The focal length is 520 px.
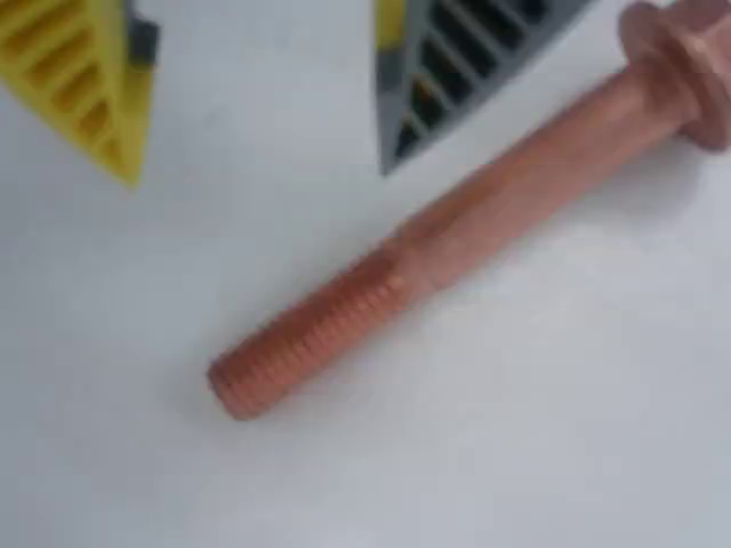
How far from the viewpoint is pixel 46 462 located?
6.43 inches

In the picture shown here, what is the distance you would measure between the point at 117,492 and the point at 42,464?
0.080ft

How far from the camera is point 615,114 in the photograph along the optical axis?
0.147 meters

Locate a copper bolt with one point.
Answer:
(457, 240)

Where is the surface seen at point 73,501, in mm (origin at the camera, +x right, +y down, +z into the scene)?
(-89, 75, 166)

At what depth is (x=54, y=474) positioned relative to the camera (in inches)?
6.45

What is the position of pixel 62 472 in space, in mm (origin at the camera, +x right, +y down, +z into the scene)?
(-92, 64, 164)

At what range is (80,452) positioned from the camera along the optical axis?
0.164 metres

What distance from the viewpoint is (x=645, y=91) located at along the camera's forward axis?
0.480 ft

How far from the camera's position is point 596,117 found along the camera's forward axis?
14.8cm

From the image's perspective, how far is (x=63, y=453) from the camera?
0.163 m

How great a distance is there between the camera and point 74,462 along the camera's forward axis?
0.538ft
